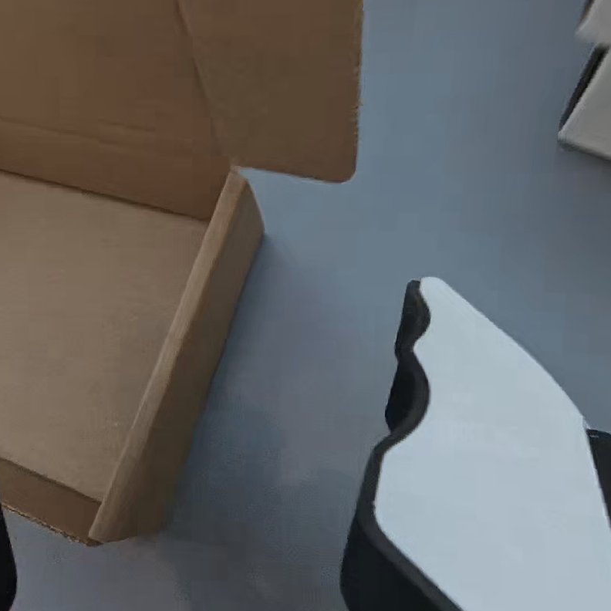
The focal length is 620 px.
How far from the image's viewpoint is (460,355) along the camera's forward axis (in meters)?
0.107

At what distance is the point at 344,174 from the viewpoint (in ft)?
0.445

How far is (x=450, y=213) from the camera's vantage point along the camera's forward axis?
20.4 centimetres

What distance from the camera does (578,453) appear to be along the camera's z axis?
0.091 meters

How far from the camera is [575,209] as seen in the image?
201 millimetres

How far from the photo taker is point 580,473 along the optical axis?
0.287 ft
